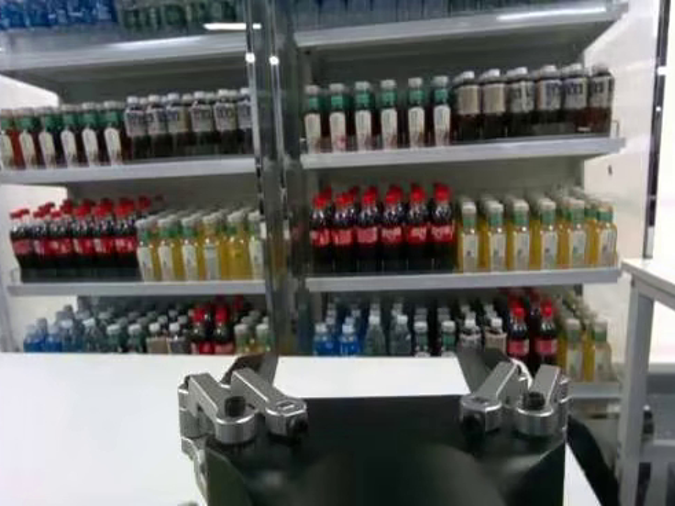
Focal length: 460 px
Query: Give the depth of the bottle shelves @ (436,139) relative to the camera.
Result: 1.265 m
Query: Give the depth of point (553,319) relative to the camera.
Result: 1.277 m
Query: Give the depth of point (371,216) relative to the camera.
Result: 1.309 m
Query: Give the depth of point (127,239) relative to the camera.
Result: 1.430 m
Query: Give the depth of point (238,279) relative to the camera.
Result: 1.384 m
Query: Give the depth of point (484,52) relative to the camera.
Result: 1.420 m
